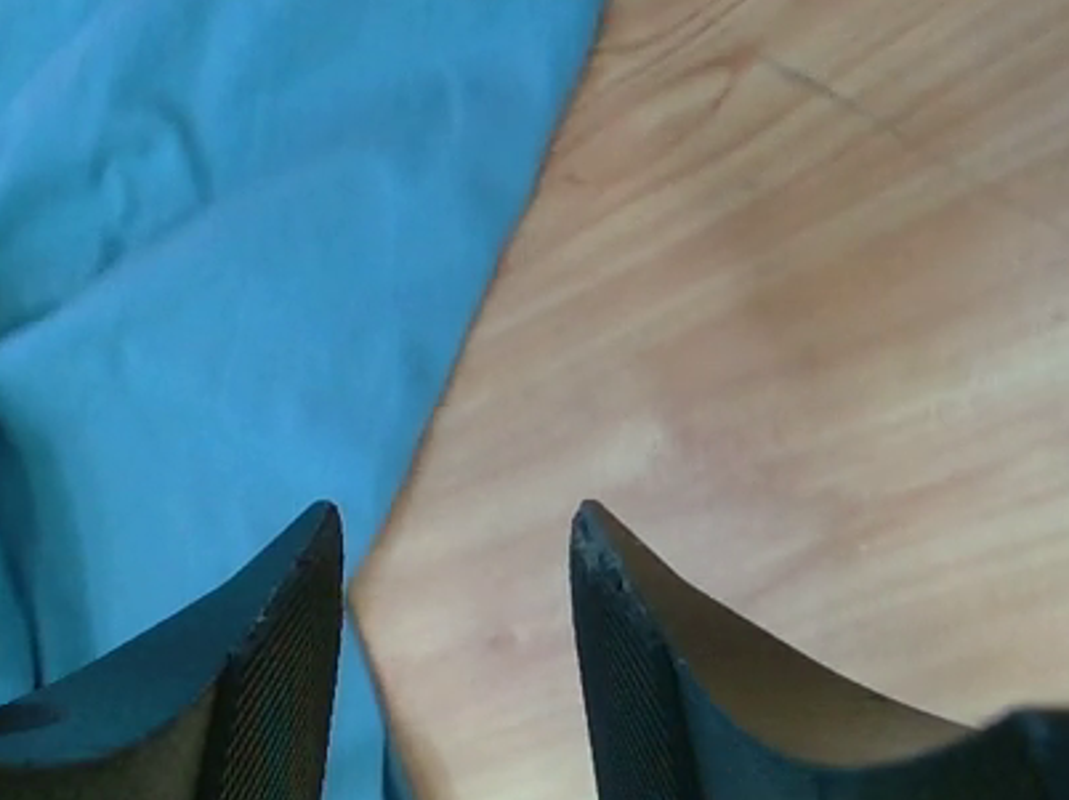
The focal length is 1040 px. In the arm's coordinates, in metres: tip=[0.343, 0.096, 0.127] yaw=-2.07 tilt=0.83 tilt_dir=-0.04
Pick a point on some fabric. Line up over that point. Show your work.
Fabric: at (259, 46)
Spot straight below the gripper: (665, 426)
Gap right in the picture ≈ -0.114 m
Gap up in the picture ≈ 0.098 m
Picture right, in the arm's axes = (cos(yaw), sin(yaw)) = (cos(-2.07), sin(-2.07)) = (-0.479, -0.878)
Picture up, in the arm's axes = (-sin(yaw), cos(yaw)) = (0.878, -0.479)
Move = gap right × picture right + gap up × picture up = -0.114 × (-0.479, -0.878) + 0.098 × (0.878, -0.479) = (0.141, 0.053) m
Goal = tip + move = (0.343, 0.096) + (0.141, 0.053) = (0.484, 0.149) m
Distance to move = √(0.141² + 0.053²) = 0.151 m
Lined up already (within 0.02 m)? 0.151 ≥ 0.02, so no
